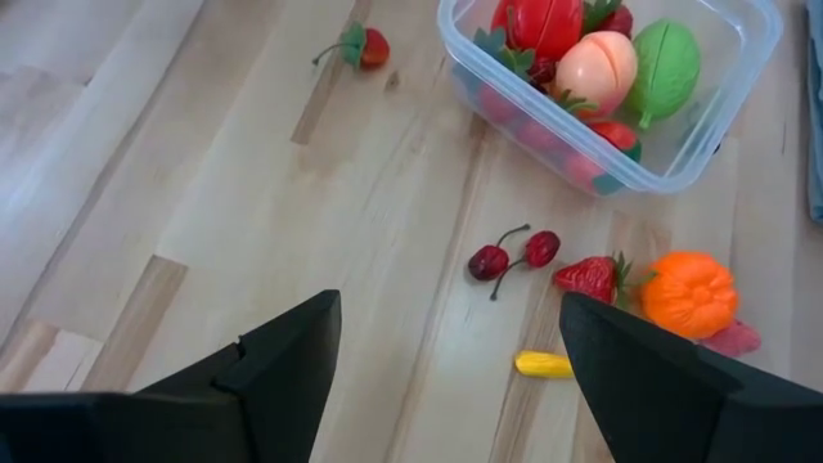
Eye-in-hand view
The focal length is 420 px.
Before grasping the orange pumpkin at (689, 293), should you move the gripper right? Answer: yes
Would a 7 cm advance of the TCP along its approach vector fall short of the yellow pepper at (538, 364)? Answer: yes
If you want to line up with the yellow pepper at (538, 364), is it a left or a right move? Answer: right
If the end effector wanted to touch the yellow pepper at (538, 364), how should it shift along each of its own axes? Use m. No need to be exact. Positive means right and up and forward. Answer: 0.06, -0.10, 0.10
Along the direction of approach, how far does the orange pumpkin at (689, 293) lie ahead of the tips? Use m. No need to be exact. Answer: 0.11
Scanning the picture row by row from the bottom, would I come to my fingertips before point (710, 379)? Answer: no
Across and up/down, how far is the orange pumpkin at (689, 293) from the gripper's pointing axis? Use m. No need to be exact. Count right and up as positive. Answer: 0.15, -0.06
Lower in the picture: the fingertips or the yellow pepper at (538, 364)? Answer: the yellow pepper at (538, 364)
